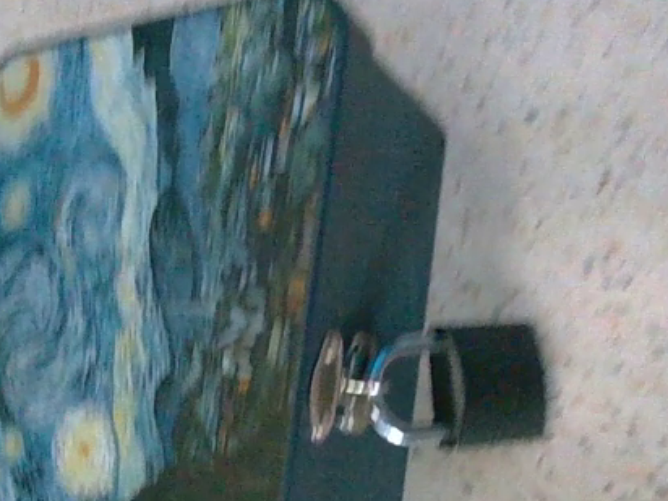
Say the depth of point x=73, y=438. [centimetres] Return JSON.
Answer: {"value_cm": 15.3}
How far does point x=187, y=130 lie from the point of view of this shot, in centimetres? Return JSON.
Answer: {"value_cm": 15.1}
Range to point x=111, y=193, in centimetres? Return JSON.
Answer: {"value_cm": 16.0}
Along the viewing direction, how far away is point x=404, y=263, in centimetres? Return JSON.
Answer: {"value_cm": 17.5}
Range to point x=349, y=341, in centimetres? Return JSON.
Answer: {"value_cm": 14.4}
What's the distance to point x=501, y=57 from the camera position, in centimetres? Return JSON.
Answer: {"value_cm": 19.9}
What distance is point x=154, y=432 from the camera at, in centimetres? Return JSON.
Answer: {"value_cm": 14.1}
